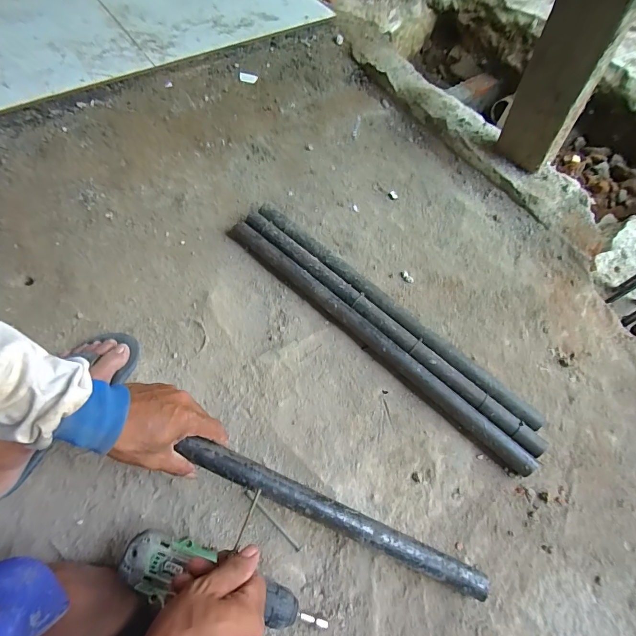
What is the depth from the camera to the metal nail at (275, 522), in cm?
46.9
